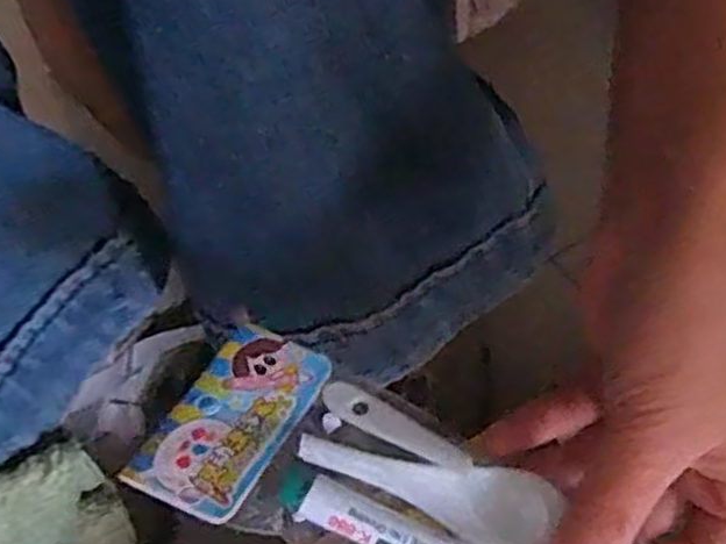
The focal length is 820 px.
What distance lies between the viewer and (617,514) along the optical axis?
202mm

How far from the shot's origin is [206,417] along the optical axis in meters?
0.232

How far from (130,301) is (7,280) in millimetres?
51

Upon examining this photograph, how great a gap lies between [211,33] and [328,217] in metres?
0.074

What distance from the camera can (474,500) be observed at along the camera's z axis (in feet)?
0.728

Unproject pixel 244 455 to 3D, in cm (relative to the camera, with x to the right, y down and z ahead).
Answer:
(-2.9, 4.9, 22.5)

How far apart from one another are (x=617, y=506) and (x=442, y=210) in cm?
15.1

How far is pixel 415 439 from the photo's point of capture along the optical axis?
231 mm

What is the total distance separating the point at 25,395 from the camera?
33.7cm

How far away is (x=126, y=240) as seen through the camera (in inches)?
14.90

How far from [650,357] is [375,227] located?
0.128m

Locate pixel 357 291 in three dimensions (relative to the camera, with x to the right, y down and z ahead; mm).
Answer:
(0, 8, 321)

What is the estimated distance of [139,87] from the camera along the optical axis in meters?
0.269

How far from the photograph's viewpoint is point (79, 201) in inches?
14.15

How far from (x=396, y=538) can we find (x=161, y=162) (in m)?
0.148

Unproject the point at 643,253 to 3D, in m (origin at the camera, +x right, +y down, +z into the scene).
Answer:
(0.076, -0.005, 0.213)

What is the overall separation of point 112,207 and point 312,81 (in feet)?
0.488

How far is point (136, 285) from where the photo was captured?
38.3 centimetres
